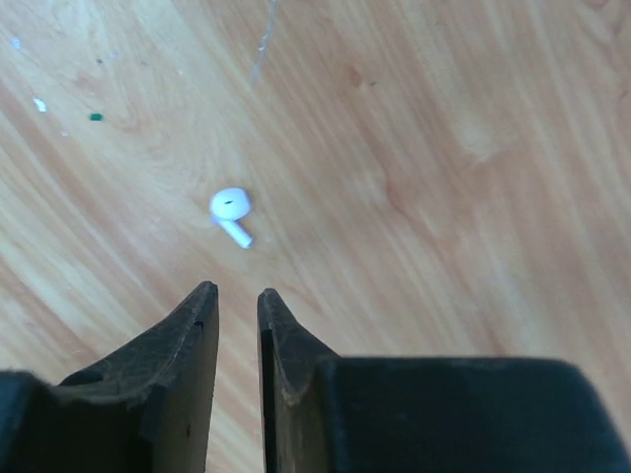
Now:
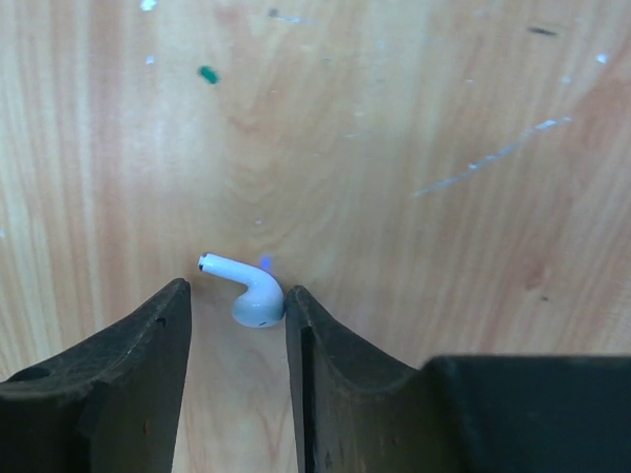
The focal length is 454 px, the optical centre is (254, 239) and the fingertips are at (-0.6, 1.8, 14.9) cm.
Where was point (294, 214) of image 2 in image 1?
[197, 151]
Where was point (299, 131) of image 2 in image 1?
[161, 106]
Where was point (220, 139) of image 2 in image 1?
[127, 143]
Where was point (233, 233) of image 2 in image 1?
[176, 188]
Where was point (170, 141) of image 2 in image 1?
[105, 164]
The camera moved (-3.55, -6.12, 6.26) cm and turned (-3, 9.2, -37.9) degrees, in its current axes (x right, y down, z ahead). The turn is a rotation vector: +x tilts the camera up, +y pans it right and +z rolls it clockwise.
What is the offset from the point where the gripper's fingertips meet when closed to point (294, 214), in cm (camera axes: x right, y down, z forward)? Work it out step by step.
In image 1: (197, 151)
Lens distortion: small
Without the rotation = (197, 151) rotated by (3, -9.2, 37.9) degrees = (202, 85)
Disparity in y = 85 - 214 = -129 px
Pixels from centre = 85 - 239 = -154 px
Depth = (focal length * move down - pixels from centre * move ahead) / disparity = (454 * (-6.12) - (-154) * 6.26) / (-129) = (-2778.48 - (-964.04)) / (-129) = -1814.44 / (-129) = 14.1 cm
Right of the camera = (x - centre x) * depth / focal length = (294 - 254) * 14.1 / 454 = 1.2 cm
Down from the camera = (y - centre y) * depth / focal length = (214 - 239) * 14.1 / 454 = -0.8 cm
From the fingertips = (right, down, depth) - fingertips = (1.2, -0.8, 14.1) - (-0.6, 1.8, 14.9) = (1.8, -2.6, -0.8) cm
Between the fingers? no
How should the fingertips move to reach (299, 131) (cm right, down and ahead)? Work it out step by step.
In image 1: (161, 106)
Lens distortion: small
Without the rotation = (161, 106) rotated by (3, -9.2, 37.9) degrees = (201, 22)
Disparity in y = 22 - 131 = -109 px
Pixels from centre = 22 - 239 = -217 px
Depth = (focal length * move down - pixels from centre * move ahead) / disparity = (454 * (-6.12) - (-217) * 6.26) / (-109) = (-2778.48 - (-1358.42)) / (-109) = -1420.06 / (-109) = 13.0 cm
Right of the camera = (x - centre x) * depth / focal length = (299 - 254) * 13.0 / 454 = 1.3 cm
Down from the camera = (y - centre y) * depth / focal length = (131 - 239) * 13.0 / 454 = -3.1 cm
From the fingertips = (right, down, depth) - fingertips = (1.3, -3.1, 13.0) - (-0.6, 1.8, 14.9) = (1.9, -4.9, -1.9) cm
Between the fingers? no
